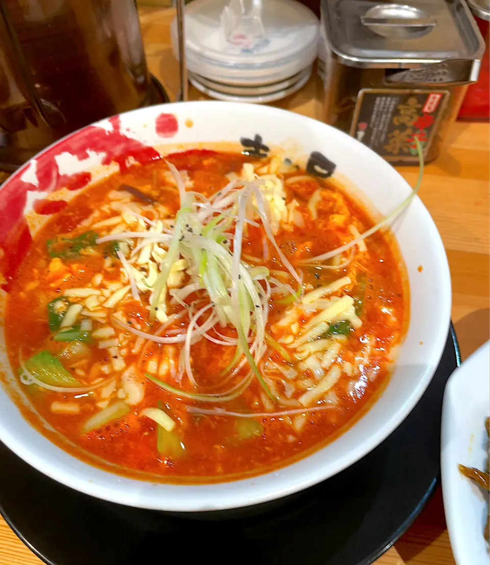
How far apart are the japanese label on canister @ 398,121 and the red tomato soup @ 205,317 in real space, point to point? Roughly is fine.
About 19 cm.
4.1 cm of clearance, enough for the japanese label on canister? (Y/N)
N
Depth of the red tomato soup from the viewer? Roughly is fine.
Depth: 33 cm.
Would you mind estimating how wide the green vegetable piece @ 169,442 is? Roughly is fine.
Something like 1 cm.
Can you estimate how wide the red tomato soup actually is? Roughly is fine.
Probably around 19 cm.
